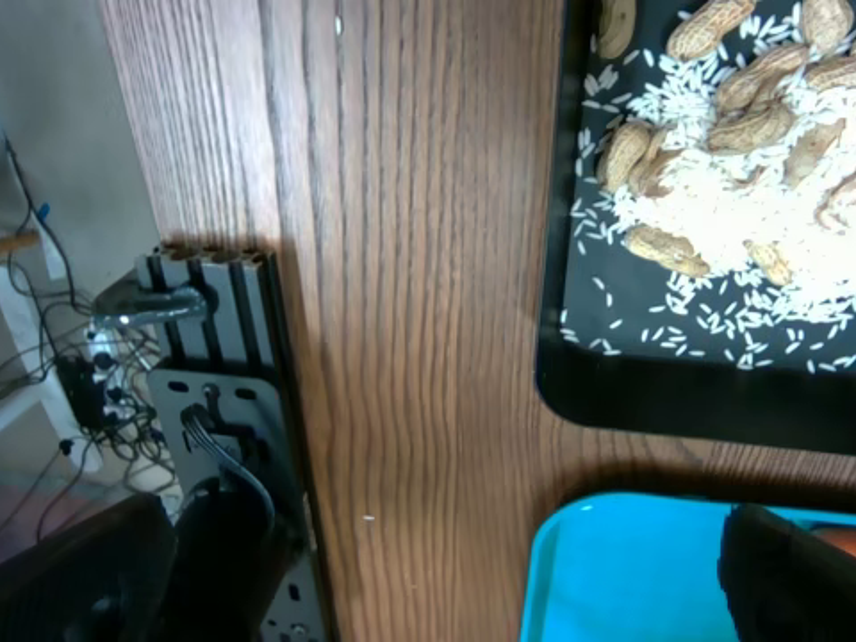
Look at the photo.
Prompt: Horizontal and vertical move so the jaws point at the teal tray @ <626, 546>?
Response: Move the gripper 9.6 cm right and 17.1 cm down.

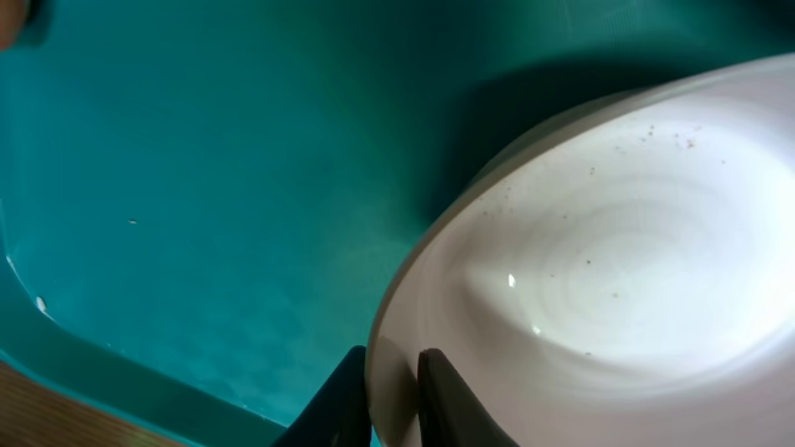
Prompt: Horizontal and vertical move so the jaws point at the white dish @ <594, 281>?
Response: Move the gripper 5.4 cm right and 1.1 cm up.

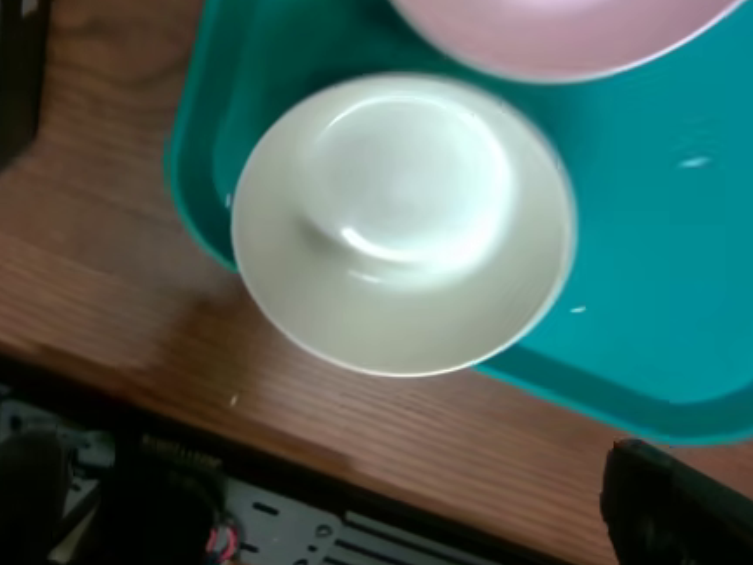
Prompt: Horizontal and vertical move so the jaws point at the pink bowl @ <549, 14>?
Response: Move the gripper 7.0 cm right and 6.3 cm up.

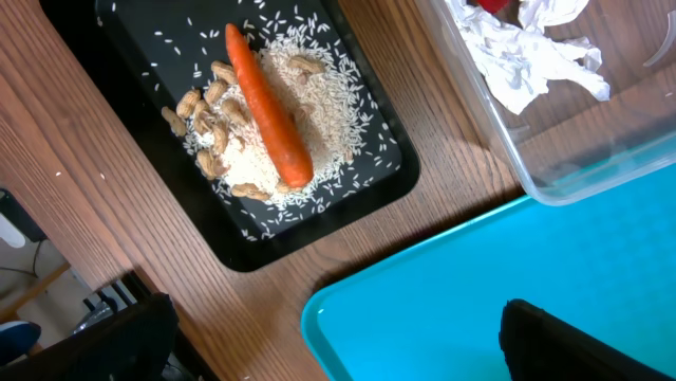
Prompt: Horizontal and vertical move so the jaws point at the black tray @ <109, 36>?
Response: Move the gripper 19.0 cm left and 6.3 cm up.

